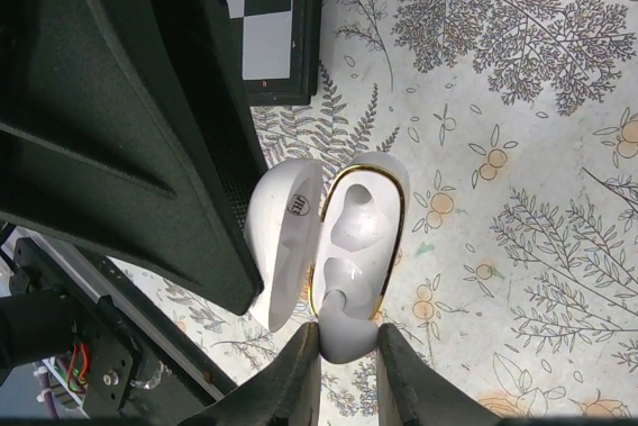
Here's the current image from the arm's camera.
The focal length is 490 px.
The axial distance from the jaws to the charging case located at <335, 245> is 1.2 cm.
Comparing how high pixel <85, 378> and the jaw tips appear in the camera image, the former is lower.
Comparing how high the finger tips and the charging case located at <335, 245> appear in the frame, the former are lower.
